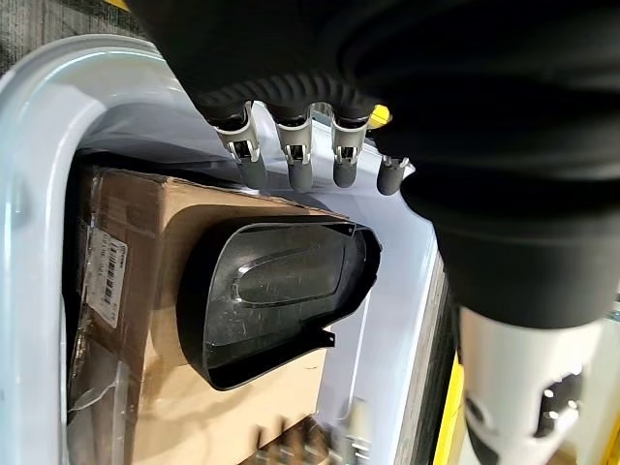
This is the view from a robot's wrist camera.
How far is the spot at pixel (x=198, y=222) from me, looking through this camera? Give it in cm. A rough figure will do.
I'd say 23 centimetres.
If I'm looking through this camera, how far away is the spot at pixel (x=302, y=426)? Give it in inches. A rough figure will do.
Roughly 16 inches from the viewpoint.
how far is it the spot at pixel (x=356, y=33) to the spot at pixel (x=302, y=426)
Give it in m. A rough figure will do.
I'd say 0.45 metres.
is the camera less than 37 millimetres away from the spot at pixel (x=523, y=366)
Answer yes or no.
No.
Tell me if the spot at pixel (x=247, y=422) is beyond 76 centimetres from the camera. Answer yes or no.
No.
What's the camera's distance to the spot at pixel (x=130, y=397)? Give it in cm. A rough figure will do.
Around 23 centimetres.
